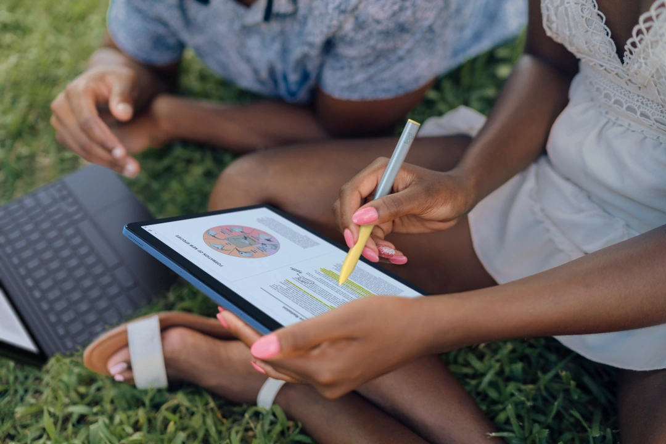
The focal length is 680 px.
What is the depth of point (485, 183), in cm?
71.5
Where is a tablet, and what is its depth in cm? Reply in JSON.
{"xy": [261, 264], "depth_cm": 60.1}
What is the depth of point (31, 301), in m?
0.799
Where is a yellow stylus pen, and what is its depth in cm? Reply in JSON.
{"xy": [379, 193], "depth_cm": 60.1}
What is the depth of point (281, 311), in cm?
54.5
